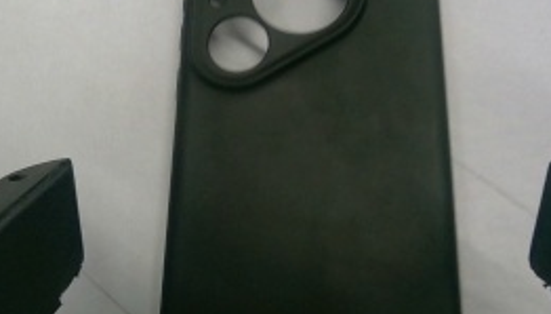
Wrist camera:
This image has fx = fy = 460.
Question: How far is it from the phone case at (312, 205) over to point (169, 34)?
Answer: about 7.3 centimeters

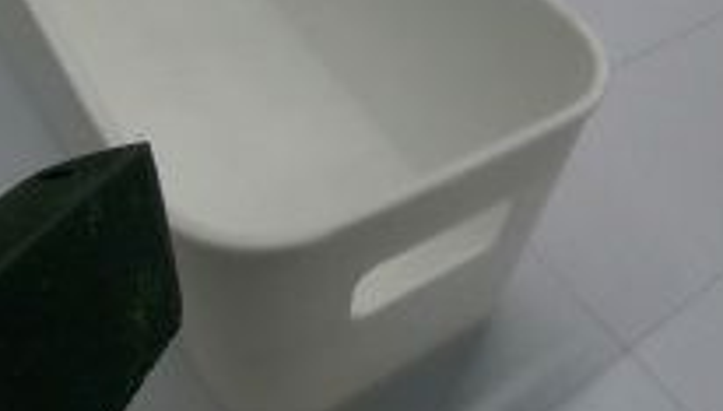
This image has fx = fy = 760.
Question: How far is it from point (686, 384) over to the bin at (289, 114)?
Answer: about 15.7 centimeters

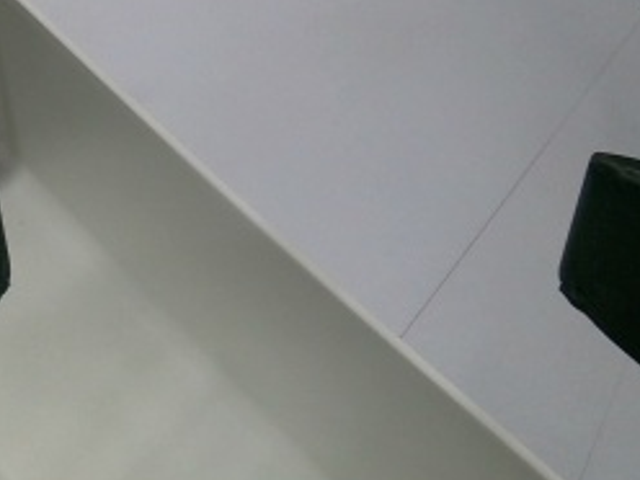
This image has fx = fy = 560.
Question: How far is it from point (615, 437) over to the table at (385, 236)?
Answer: about 13.5 centimeters

